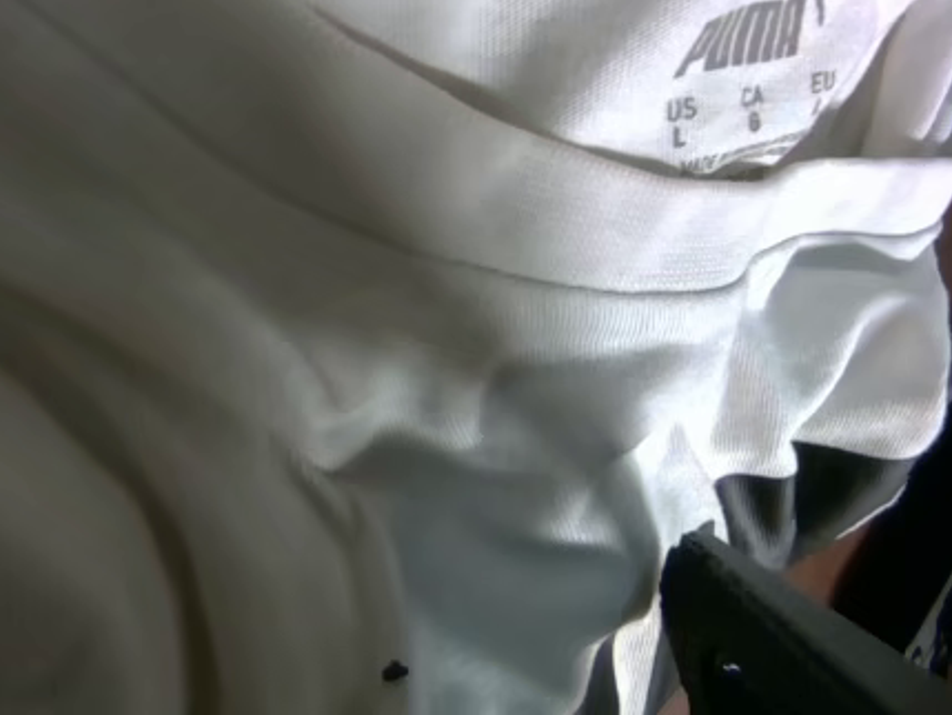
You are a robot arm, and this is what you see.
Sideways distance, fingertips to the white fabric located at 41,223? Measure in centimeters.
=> Left: 4.3cm.
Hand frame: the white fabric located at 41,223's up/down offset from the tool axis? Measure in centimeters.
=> Up: 4.5cm.
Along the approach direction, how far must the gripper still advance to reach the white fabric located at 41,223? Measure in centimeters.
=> 1.0cm.
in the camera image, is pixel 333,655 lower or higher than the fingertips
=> Lower.
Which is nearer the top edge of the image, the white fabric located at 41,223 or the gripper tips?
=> The white fabric located at 41,223.
